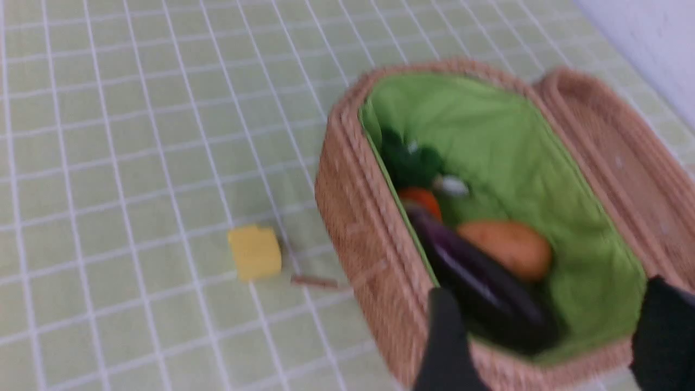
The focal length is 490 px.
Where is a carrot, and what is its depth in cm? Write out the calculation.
Pixel: (416, 194)
Endpoints: (402, 188), (439, 208)
Apparent size = √((439 - 402)² + (208 - 188)²) = 42 px
Real size ≈ 3.5 cm
Depth = focal length × real size / apparent size = 490 × 3.5 / 42 = 40.8 cm
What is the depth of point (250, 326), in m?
0.388
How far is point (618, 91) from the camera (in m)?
0.594
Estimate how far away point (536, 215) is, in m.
0.388
